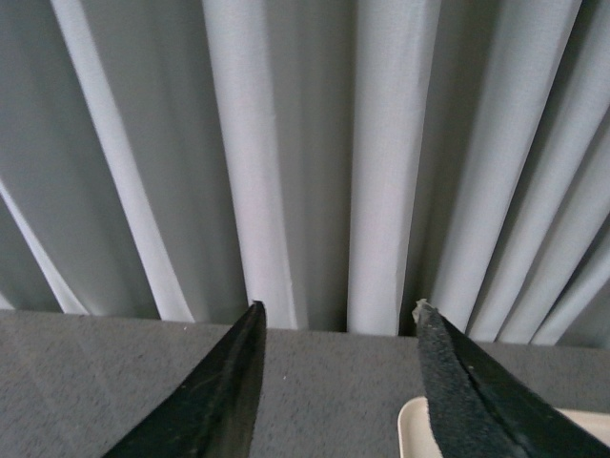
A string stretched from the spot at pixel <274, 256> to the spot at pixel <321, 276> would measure 8.0 centimetres.
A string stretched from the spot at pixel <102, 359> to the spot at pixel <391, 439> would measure 35.1 centimetres.
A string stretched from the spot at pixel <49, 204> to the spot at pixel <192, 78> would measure 22.0 centimetres.
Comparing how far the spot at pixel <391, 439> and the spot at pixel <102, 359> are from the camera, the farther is the spot at pixel <102, 359>.
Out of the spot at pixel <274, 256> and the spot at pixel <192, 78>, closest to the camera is the spot at pixel <192, 78>.
